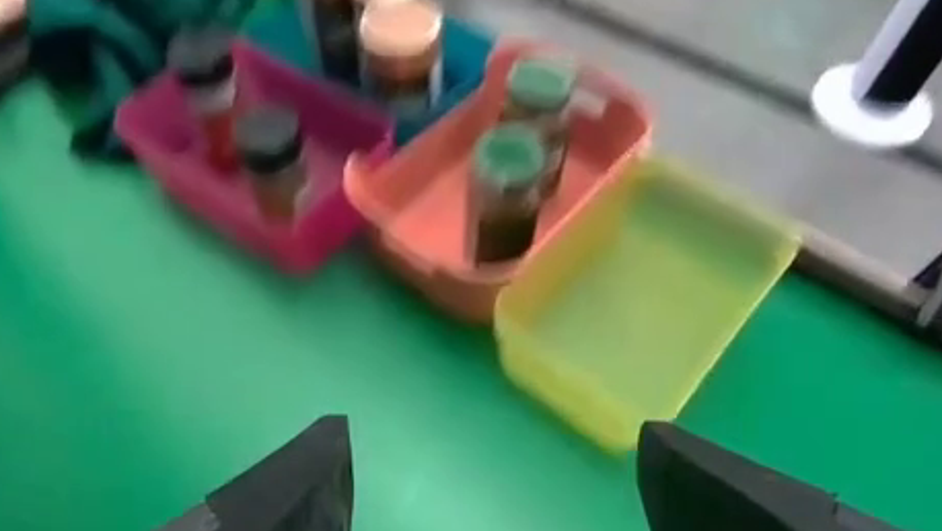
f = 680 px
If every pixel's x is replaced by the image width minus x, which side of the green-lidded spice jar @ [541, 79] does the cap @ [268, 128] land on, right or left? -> right
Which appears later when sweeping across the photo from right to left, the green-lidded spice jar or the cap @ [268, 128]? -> the cap
